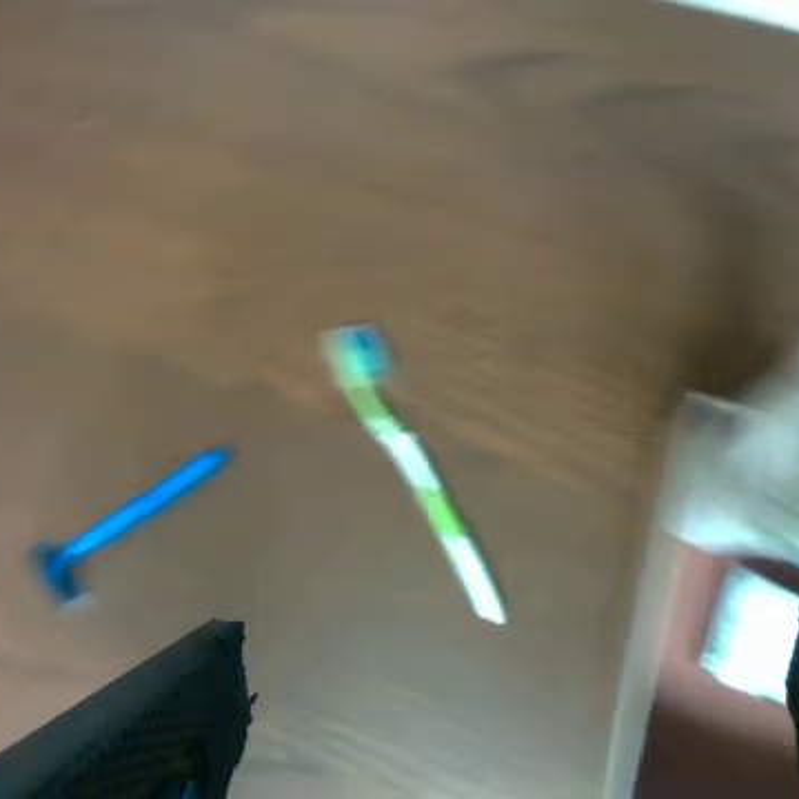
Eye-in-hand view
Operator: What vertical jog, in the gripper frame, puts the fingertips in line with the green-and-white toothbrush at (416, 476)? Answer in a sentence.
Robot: It's 0.150 m down.
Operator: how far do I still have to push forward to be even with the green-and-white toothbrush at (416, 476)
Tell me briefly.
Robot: 0.284 m.
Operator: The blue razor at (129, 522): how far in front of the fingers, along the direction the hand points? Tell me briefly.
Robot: Approximately 0.267 m.
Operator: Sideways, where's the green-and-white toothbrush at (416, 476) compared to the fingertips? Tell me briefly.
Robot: Roughly 0.051 m left.
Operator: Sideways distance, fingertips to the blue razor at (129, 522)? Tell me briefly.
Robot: Roughly 0.215 m left.
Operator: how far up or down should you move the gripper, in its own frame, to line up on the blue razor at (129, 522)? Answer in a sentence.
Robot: Move 0.172 m down.
